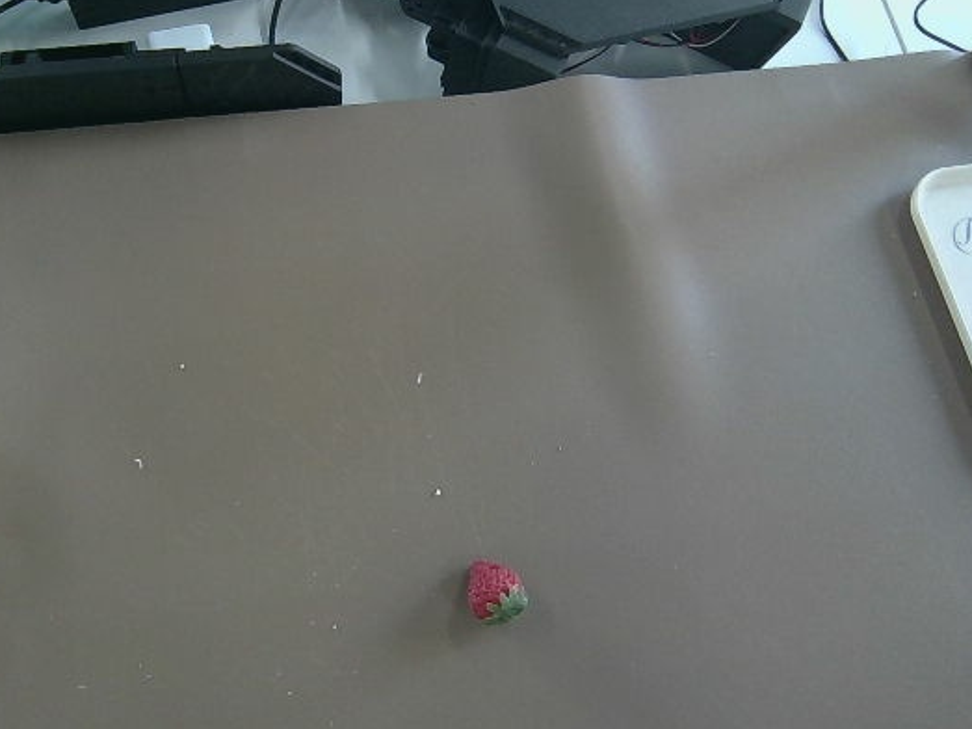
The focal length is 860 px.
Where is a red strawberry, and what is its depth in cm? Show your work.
Position in the image: (497, 599)
Edges: (467, 592), (525, 592)
Size in the image = 525 - 467 = 58 px
True size ≈ 3.2 cm
Depth = focal length × true size / size in the image = 860 × 3.2 / 58 = 47.4 cm
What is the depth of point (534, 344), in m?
0.554
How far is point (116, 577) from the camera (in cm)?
48.9
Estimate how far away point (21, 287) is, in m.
0.544
